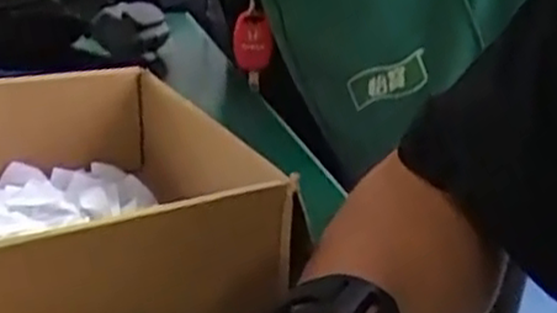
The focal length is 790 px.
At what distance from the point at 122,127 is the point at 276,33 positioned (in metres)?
0.186

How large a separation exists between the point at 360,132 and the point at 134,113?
18.4 centimetres

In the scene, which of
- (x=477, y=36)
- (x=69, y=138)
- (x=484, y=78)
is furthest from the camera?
(x=477, y=36)

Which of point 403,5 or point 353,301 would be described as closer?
point 353,301

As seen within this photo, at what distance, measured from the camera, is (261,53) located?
0.731 m

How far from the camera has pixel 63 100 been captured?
1.643 feet

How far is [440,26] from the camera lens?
622mm

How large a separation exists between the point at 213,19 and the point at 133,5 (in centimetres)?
26.2

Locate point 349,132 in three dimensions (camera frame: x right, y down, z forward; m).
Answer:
(0.056, -0.019, 0.628)

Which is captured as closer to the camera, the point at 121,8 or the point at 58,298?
the point at 58,298

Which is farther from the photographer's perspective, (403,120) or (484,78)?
(403,120)

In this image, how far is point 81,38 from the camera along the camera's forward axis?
769 mm

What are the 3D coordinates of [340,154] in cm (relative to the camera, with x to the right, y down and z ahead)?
(4.9, -0.1, 62.6)

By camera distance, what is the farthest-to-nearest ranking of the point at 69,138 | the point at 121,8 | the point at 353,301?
the point at 121,8
the point at 69,138
the point at 353,301

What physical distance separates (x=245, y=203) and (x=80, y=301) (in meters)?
0.080

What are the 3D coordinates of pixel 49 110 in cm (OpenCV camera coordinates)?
(-14.6, -3.0, 50.4)

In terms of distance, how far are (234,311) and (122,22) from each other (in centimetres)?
47.4

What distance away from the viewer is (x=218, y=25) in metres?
1.007

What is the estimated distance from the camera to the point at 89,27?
771mm

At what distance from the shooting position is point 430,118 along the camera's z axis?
385 mm

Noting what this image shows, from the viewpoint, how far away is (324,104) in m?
0.638

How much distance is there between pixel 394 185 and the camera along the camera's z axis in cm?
37.7

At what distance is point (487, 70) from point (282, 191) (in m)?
0.107
